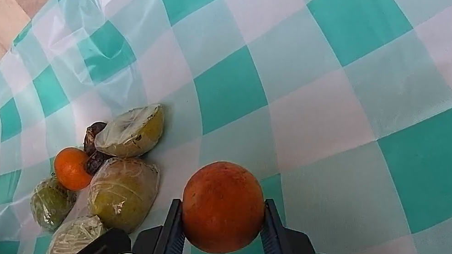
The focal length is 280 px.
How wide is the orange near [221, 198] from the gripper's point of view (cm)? about 3.2 cm
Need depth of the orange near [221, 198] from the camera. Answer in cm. about 10.2 cm
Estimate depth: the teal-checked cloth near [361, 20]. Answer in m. about 0.157 m
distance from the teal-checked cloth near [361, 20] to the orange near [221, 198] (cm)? about 14.7 cm
